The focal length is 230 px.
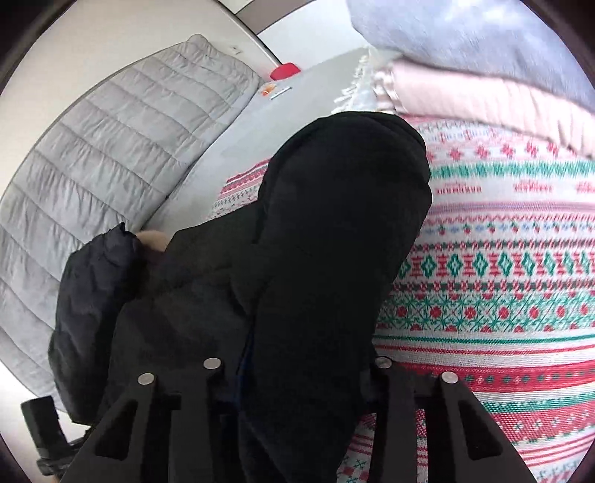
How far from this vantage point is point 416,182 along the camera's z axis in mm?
118

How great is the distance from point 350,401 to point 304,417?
0.72 inches

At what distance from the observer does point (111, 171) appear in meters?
0.501

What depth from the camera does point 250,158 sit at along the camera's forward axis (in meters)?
0.475

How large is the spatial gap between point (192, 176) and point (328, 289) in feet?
2.414

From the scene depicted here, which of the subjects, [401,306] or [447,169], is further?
[447,169]

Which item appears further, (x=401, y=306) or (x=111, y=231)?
(x=111, y=231)

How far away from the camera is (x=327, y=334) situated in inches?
3.39

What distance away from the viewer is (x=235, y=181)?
1.455 ft

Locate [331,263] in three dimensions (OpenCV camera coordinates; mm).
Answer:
(15, 3, 103)

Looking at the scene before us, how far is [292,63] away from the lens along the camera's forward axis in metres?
1.254

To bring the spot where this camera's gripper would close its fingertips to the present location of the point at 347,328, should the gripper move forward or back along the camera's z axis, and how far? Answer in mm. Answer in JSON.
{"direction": "back", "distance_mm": 41}

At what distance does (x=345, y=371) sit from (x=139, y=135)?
0.895 m

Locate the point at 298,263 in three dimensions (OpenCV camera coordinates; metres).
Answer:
(0.000, 0.002, 0.107)

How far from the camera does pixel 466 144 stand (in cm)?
15.7

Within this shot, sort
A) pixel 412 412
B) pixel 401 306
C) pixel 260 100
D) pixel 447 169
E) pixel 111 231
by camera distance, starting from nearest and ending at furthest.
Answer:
pixel 412 412 → pixel 401 306 → pixel 447 169 → pixel 111 231 → pixel 260 100

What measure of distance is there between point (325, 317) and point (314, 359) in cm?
1.8

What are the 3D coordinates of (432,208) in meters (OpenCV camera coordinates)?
(0.102, -0.038, 0.151)

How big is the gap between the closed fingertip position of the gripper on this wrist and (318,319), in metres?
0.042

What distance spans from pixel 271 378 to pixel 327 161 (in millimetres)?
113

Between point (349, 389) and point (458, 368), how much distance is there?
70 mm

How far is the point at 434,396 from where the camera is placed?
61 mm

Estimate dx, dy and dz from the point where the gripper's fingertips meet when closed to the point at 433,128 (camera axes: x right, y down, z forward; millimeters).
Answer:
(145, -178, 58)

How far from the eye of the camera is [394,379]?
0.067 metres

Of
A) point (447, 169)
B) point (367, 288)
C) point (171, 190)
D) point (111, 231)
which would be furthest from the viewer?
point (171, 190)

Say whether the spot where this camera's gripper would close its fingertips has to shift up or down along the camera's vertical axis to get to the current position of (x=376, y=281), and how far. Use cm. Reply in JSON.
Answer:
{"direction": "up", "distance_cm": 2.5}
